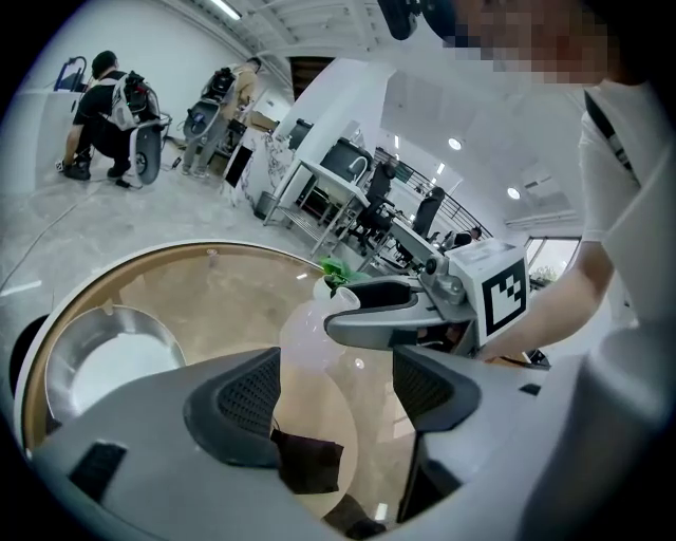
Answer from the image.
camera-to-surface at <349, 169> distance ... 138 cm
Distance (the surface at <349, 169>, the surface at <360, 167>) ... 17 cm
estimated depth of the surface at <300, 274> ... 34 cm
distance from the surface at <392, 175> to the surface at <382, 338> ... 237 cm
